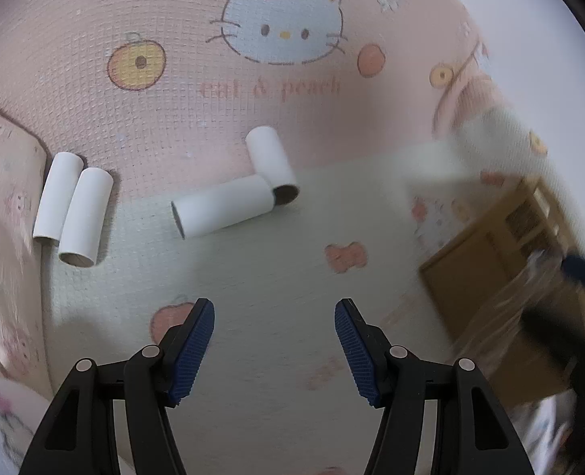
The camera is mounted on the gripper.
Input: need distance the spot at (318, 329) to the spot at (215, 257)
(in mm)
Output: The real-world distance between the spot at (318, 329) and the spot at (215, 257) is approximately 125 mm.
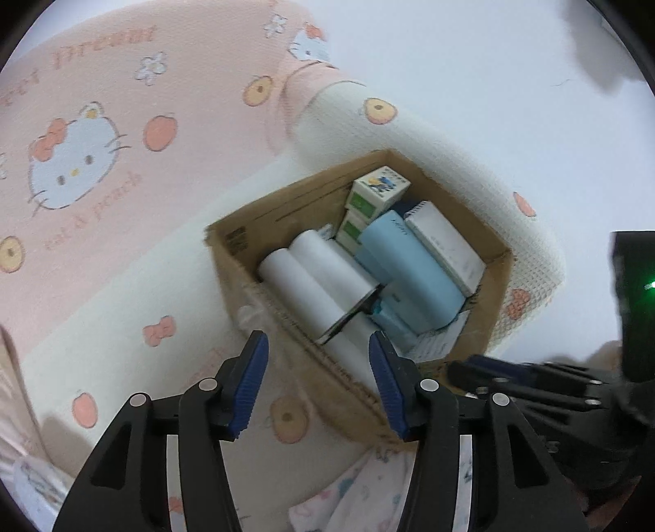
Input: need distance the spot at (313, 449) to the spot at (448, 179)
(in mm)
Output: The real-world distance between the spot at (313, 449) and the spot at (448, 179) is approximately 415 mm.
